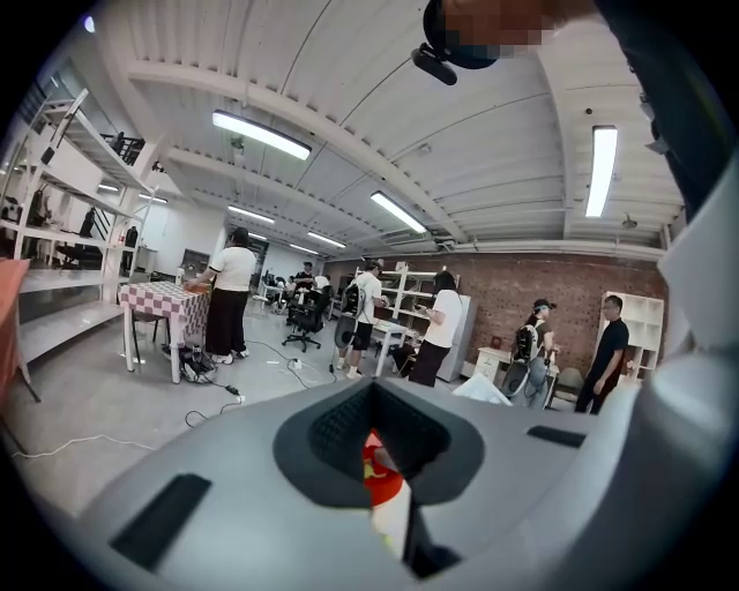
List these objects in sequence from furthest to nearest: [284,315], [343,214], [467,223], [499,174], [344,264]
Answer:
1. [344,264]
2. [284,315]
3. [343,214]
4. [467,223]
5. [499,174]

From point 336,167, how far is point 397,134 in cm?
107.5

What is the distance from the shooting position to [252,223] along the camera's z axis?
14.460 feet

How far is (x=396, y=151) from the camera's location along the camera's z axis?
166.1 cm

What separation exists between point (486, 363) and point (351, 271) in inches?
167.77

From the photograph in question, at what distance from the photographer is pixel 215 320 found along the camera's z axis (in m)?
1.428

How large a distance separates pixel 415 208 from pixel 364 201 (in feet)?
3.052

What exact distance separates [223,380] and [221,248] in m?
4.517

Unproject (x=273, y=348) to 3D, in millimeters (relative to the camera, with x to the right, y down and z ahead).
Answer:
(-1433, 794, 2296)

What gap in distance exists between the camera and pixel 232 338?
1.640 metres

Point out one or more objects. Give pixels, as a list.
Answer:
- bowl [377,468]

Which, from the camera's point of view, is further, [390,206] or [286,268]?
[286,268]

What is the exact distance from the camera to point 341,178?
7.807 ft

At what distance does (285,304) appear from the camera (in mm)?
4607

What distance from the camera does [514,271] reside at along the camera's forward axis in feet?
8.150

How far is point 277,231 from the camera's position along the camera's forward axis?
462.8 centimetres

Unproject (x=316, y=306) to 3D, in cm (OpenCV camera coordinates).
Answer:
(-84.8, 19.5, 266.6)

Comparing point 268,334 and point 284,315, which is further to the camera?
point 284,315
